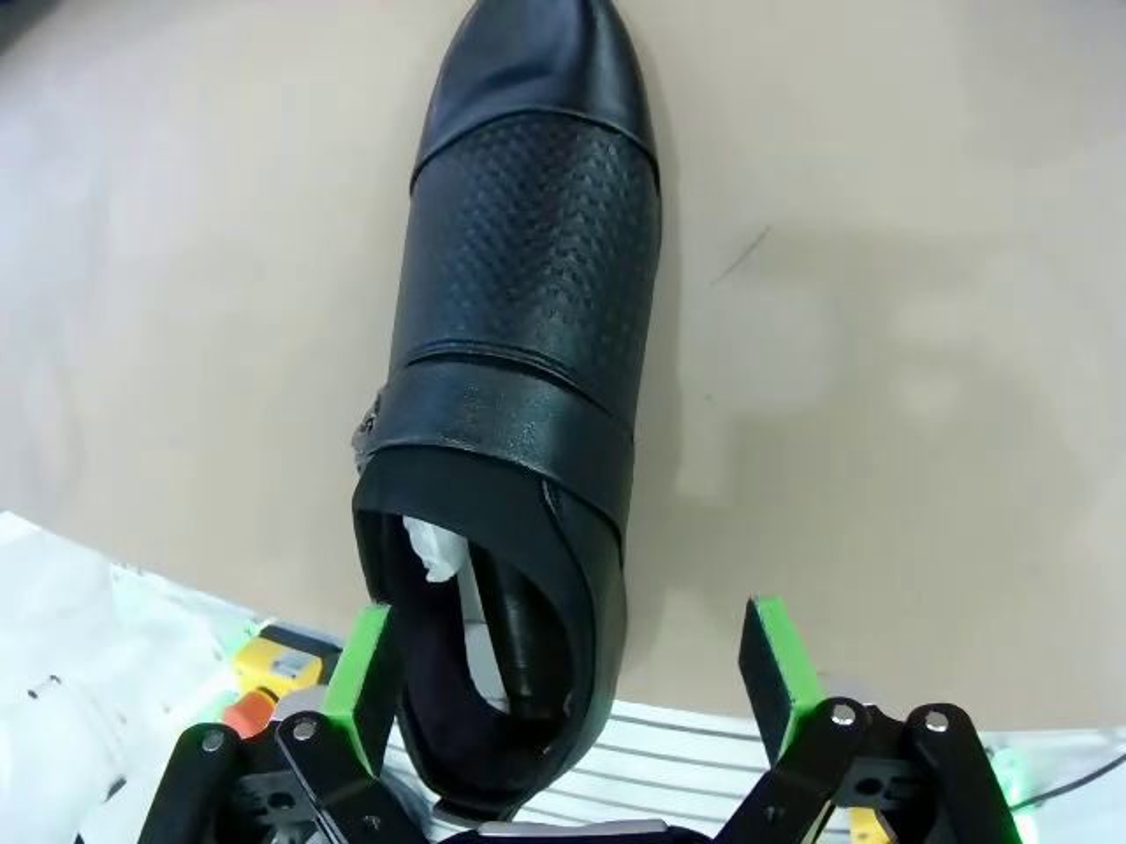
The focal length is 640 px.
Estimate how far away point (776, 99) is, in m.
0.182
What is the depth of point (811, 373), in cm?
20.2
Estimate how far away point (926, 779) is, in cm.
7.8
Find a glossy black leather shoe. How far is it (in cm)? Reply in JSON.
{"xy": [498, 440], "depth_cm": 14.5}
